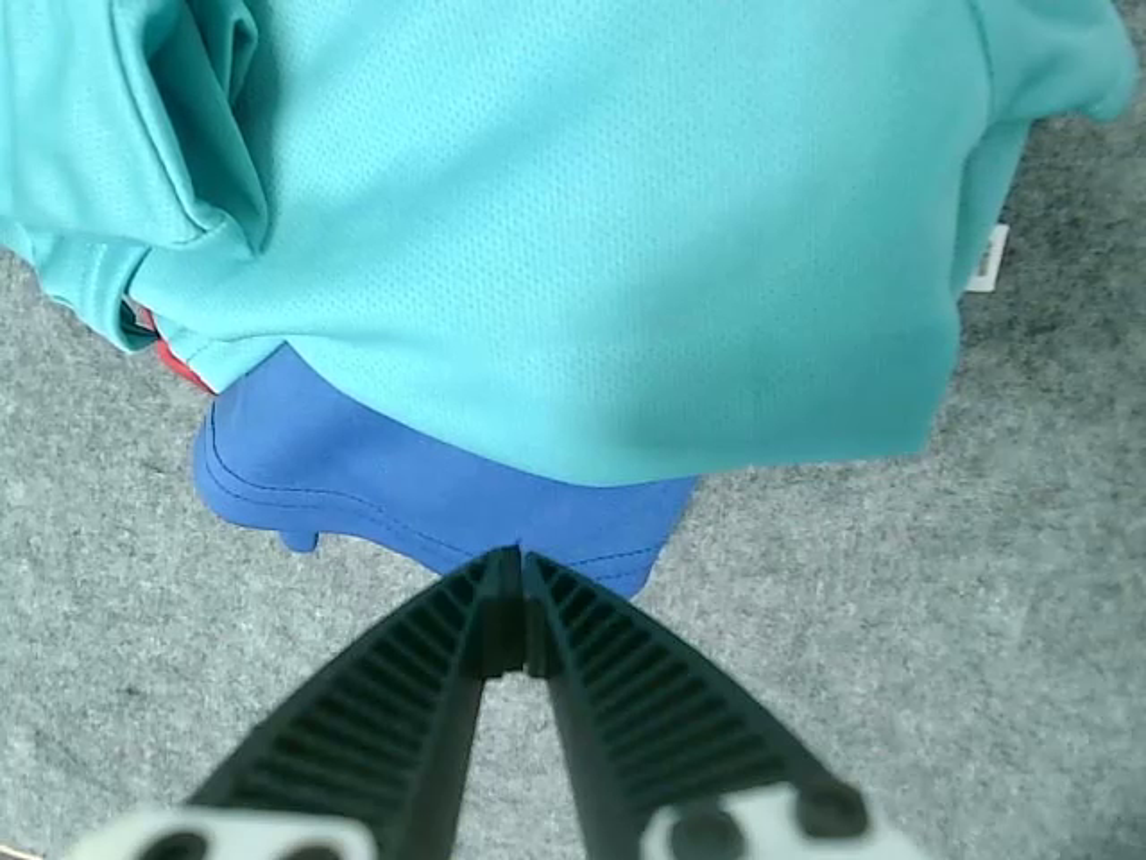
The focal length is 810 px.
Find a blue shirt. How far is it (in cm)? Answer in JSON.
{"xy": [357, 470], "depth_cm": 19.7}
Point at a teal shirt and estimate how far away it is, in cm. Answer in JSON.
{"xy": [590, 233], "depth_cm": 14.0}
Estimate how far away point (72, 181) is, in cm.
15.2
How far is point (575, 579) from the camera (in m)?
0.124
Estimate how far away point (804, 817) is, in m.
0.073
